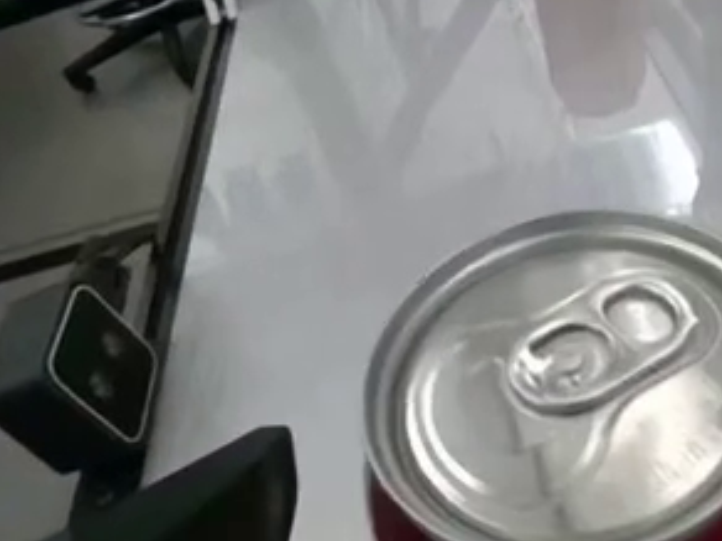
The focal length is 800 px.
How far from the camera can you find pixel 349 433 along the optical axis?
0.883 ft

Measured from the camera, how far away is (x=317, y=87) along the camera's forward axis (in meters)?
0.442

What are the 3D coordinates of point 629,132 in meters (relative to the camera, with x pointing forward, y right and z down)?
(0.326, 0.112, -0.058)

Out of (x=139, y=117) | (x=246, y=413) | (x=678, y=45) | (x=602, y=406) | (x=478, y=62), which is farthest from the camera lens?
(x=139, y=117)

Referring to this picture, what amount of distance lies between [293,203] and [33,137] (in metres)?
2.374

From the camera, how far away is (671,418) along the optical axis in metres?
0.088

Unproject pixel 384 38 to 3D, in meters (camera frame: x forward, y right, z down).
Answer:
(0.456, 0.015, -0.127)

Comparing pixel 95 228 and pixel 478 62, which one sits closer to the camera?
pixel 478 62

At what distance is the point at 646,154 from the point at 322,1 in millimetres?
272

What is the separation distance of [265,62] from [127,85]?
225.7 cm

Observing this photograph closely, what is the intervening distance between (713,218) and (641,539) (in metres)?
0.221

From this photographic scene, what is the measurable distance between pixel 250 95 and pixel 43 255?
171.2 cm

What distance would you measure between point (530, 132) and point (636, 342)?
0.265 meters

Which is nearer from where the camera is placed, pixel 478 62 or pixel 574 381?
pixel 574 381

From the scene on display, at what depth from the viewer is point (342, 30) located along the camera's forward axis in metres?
0.478

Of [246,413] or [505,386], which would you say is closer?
[505,386]

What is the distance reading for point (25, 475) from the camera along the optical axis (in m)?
0.309

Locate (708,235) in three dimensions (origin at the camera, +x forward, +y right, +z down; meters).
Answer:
(0.104, 0.048, -0.005)

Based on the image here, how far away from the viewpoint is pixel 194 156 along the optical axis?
1.438ft

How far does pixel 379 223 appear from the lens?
342 mm

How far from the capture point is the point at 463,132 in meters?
0.367

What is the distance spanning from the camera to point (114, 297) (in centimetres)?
32.6

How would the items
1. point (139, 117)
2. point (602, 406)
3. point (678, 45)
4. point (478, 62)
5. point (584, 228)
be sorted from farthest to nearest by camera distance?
point (139, 117), point (478, 62), point (678, 45), point (584, 228), point (602, 406)
